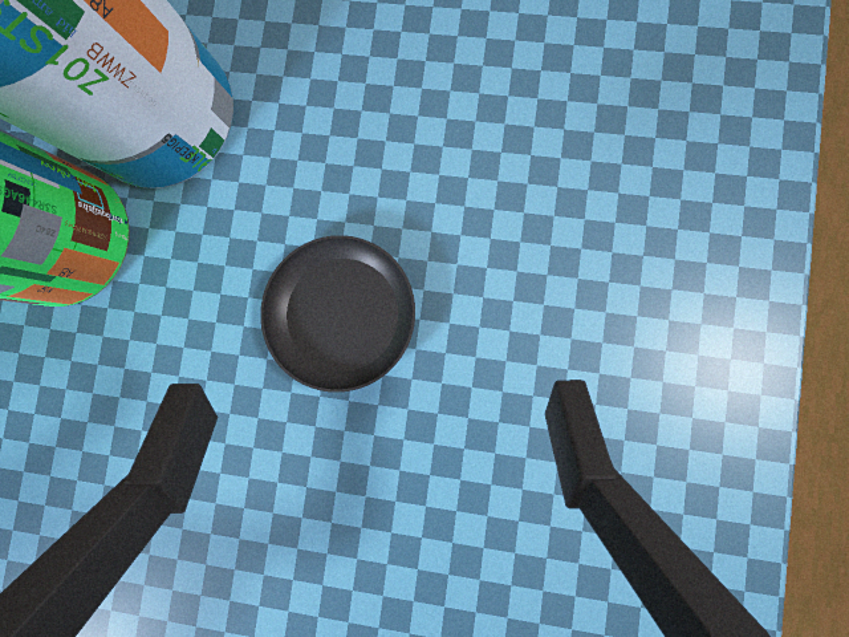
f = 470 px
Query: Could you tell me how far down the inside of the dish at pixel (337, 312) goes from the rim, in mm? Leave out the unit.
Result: 9
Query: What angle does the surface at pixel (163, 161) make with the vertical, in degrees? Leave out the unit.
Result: 0
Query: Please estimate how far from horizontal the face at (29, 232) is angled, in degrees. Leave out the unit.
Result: 90
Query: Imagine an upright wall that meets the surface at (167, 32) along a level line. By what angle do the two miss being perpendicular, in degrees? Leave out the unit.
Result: 90
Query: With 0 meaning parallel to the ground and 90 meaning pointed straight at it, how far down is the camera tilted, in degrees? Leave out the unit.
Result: 84
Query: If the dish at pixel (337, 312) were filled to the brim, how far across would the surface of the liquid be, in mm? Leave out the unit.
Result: 66
